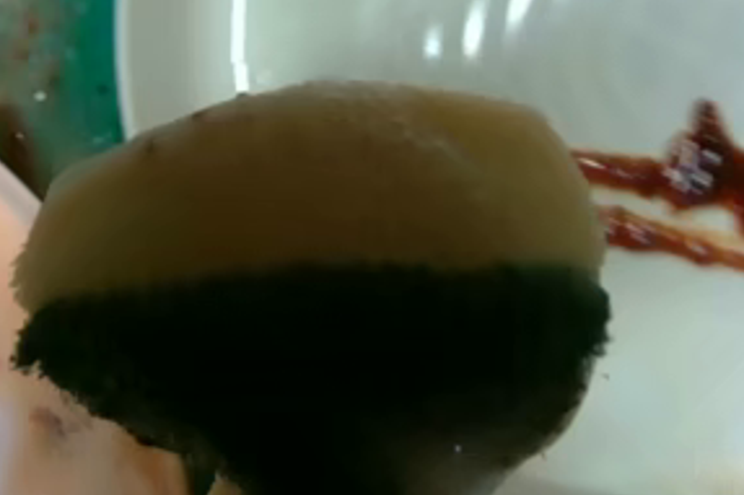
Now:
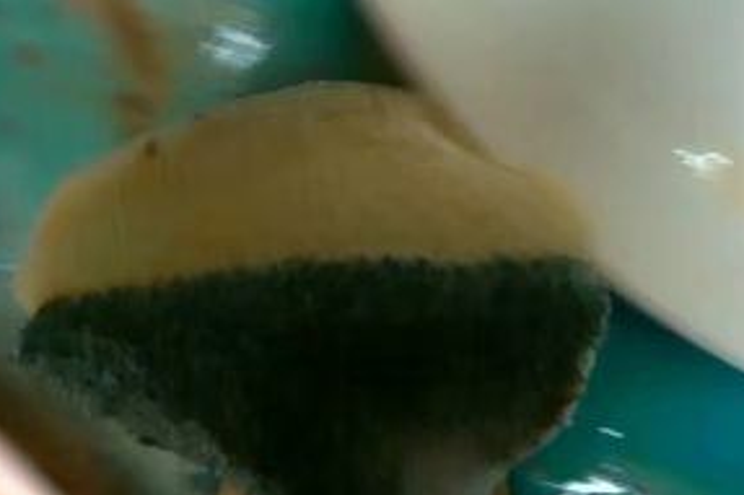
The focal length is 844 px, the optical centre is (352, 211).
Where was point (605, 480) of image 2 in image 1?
out of view
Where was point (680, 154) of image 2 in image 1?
hidden
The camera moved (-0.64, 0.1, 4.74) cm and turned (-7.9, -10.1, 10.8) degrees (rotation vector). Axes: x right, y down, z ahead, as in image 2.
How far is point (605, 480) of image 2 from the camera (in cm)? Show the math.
In image 1: out of view, so can't triangulate
Estimated depth ≈ 11.1 cm
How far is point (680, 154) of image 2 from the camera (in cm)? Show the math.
In image 1: hidden, so can't triangulate
Estimated depth ≈ 10.1 cm
